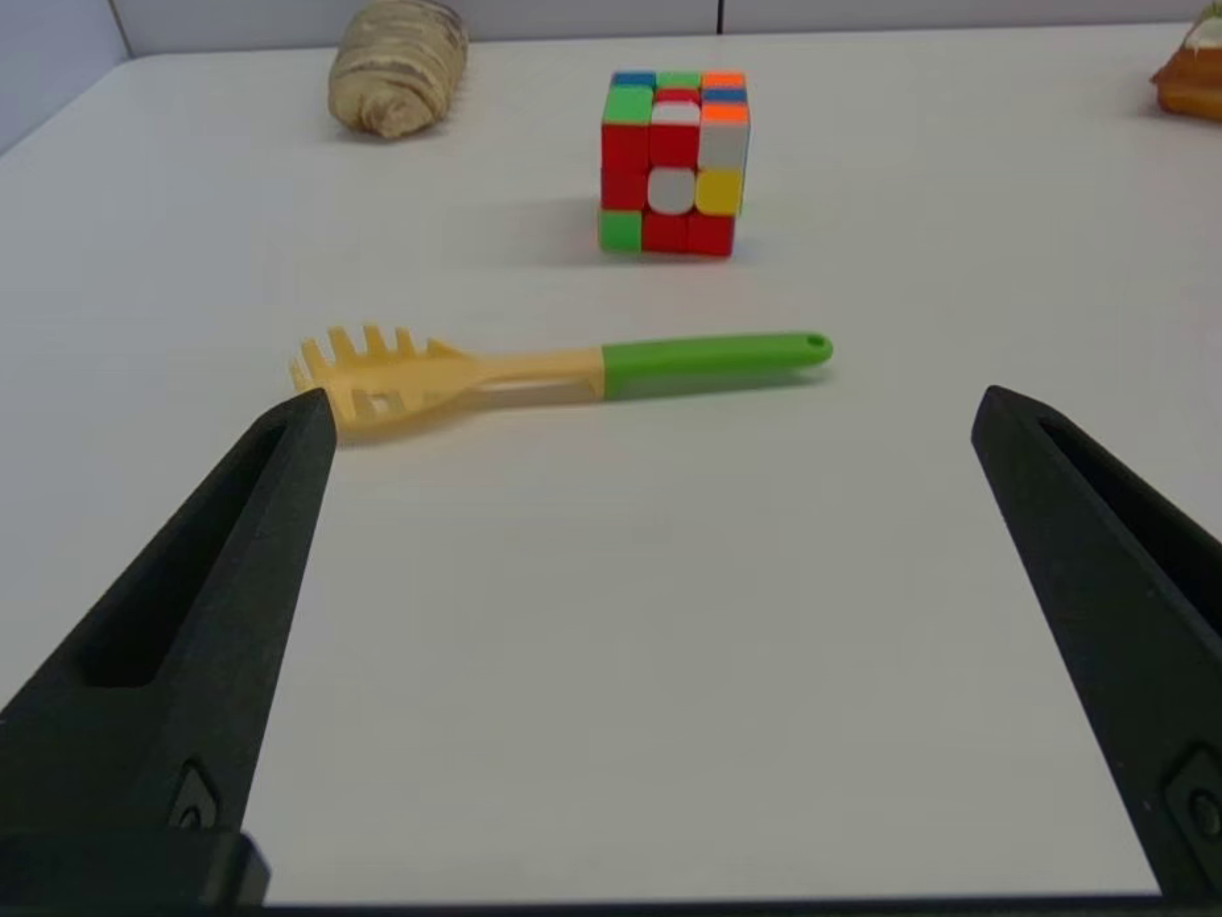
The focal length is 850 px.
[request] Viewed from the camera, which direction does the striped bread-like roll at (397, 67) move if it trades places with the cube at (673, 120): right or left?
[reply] right
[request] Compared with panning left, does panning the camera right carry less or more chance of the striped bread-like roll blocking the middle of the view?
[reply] less
